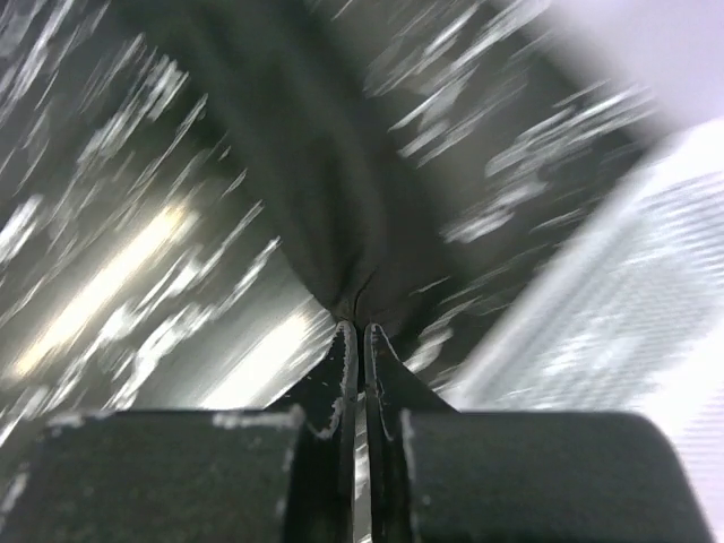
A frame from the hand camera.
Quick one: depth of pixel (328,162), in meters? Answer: 0.436 m
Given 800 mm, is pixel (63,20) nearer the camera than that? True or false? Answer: true
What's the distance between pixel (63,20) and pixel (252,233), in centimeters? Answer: 27.5 cm
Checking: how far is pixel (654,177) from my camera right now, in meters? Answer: 0.462 m
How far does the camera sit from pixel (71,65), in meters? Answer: 0.422 m
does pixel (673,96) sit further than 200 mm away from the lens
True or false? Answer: true
